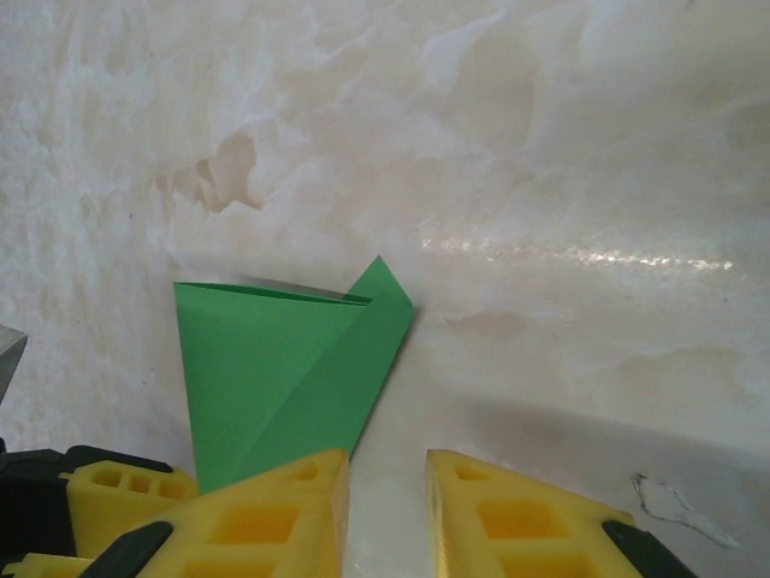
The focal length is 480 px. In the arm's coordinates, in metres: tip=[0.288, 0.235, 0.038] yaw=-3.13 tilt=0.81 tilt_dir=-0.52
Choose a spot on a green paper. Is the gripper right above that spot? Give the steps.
Green paper: at (286, 367)
Going straight down, the gripper lands at: (464, 434)
Error right in the picture ≈ -0.051 m
Error up in the picture ≈ 0.011 m
Picture right, in the arm's axes = (cos(yaw), sin(yaw)) = (cos(-3.13), sin(-3.13)) = (-1.000, -0.012)
Picture up, in the arm's axes = (-sin(yaw), cos(yaw)) = (0.012, -1.000)
Move = error right × picture right + error up × picture up = -0.051 × (-1.000, -0.012) + 0.011 × (0.012, -1.000) = (0.051, -0.010) m
Goal = tip + move = (0.288, 0.235) + (0.051, -0.010) = (0.339, 0.225) m
Distance to move = √(0.051² + (-0.010)²) = 0.052 m
Lined up (within 0.02 m)? 0.052 ≥ 0.02, so no
